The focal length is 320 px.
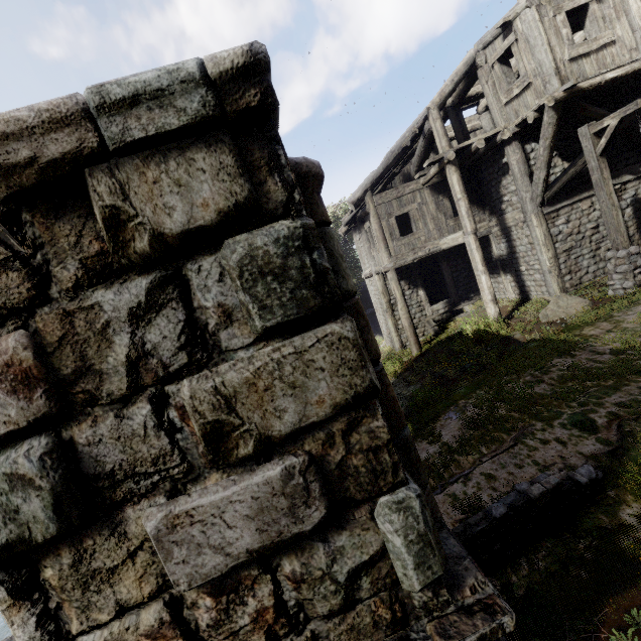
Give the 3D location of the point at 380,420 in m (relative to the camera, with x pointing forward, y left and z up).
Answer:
(2.09, -0.39, -0.65)

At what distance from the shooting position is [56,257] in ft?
5.88

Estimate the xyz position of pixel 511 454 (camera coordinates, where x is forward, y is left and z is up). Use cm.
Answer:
(551, -326, -228)

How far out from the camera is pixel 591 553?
12.6 feet

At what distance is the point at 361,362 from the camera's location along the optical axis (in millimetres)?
2014

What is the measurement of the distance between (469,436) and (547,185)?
981cm

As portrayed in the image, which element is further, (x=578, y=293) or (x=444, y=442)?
(x=578, y=293)

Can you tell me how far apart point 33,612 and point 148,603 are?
628 millimetres

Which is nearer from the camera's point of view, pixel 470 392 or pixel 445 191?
pixel 470 392

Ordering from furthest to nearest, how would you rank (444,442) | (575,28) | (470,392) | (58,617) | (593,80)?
(575,28)
(593,80)
(470,392)
(444,442)
(58,617)

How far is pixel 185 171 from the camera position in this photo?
5.90ft

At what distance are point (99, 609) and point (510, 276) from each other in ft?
50.9

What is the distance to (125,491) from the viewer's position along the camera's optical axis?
1902 millimetres

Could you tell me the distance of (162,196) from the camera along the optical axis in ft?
5.84

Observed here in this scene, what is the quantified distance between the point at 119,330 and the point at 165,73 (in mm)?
1404

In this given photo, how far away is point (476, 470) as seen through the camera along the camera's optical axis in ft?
18.4

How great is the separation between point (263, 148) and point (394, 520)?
2.42 metres

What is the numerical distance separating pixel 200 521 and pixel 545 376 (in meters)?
7.59

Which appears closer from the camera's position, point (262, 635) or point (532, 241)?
point (262, 635)

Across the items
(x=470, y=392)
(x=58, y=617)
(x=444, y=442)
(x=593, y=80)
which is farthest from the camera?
(x=593, y=80)

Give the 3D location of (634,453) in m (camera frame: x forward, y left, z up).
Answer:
(4.39, -4.26, -1.80)

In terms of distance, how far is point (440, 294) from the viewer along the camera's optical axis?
18974 mm

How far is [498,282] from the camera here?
14.8m
